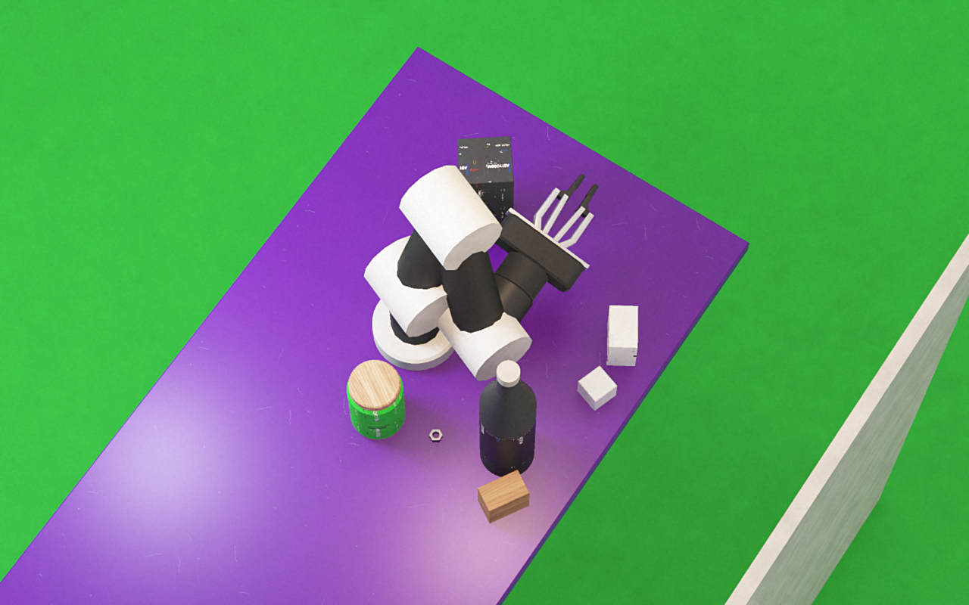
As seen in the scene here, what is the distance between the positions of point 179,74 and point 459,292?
1293 mm

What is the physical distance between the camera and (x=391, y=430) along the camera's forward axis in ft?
11.35

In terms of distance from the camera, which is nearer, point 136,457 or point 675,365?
point 136,457

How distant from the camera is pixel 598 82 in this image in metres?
4.44

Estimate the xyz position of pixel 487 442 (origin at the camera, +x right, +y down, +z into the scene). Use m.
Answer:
(0.004, 0.188, 3.363)

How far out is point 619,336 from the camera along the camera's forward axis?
11.380 feet

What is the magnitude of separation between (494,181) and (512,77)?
1.05 metres

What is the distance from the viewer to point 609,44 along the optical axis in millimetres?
4473

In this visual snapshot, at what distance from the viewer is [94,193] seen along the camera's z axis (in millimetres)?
4358

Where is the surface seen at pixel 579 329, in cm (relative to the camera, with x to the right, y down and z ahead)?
(13.5, 3.8, 354.9)

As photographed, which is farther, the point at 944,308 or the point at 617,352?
the point at 617,352

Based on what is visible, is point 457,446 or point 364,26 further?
point 364,26

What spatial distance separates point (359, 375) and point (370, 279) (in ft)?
0.43

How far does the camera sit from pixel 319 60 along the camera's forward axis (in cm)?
446.2

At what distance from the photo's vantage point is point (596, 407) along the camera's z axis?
349.1 cm

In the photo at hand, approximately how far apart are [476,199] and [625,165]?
1146 millimetres

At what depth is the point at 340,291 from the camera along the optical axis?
140.66 inches
